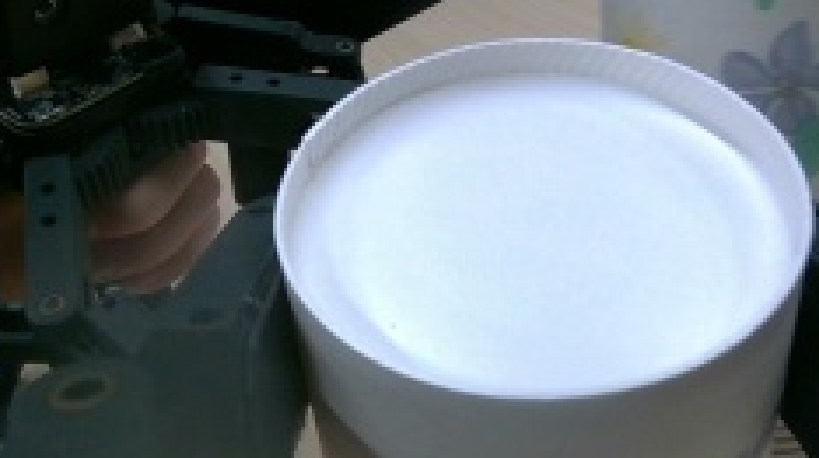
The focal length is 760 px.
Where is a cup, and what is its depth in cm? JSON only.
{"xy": [544, 197], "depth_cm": 8.3}
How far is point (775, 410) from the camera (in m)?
0.08
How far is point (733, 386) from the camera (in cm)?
7.0
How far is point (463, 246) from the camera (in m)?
0.08
